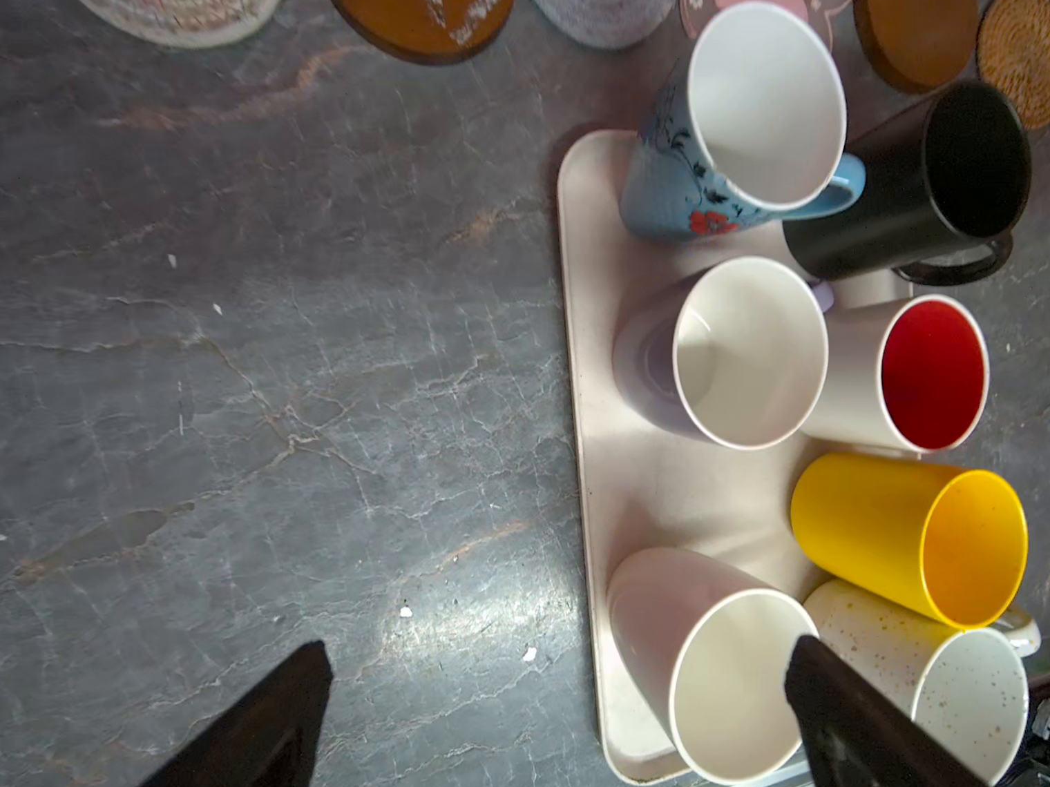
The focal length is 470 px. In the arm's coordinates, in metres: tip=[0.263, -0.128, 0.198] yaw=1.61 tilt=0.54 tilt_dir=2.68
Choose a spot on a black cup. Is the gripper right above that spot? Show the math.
Black cup: at (930, 203)
Spot straight below the gripper: (471, 493)
Offset right in the image ≈ 0.222 m
Offset up in the image ≈ 0.143 m
Image right, in the arm's axes = (cos(yaw), sin(yaw)) = (cos(1.61), sin(1.61)) = (-0.039, 0.999)
Image up, in the arm's axes = (-sin(yaw), cos(yaw)) = (-0.999, -0.039)
Move = offset right · image right + offset up · image up = 0.222 · (-0.039, 0.999) + 0.143 · (-0.999, -0.039) = (-0.152, 0.216) m
Goal = tip + move = (0.263, -0.128) + (-0.152, 0.216) = (0.111, 0.088) m
Distance to move = √((-0.152)² + 0.216²) = 0.264 m
Lined up (within 0.02 m)? 0.264 ≥ 0.02, so no
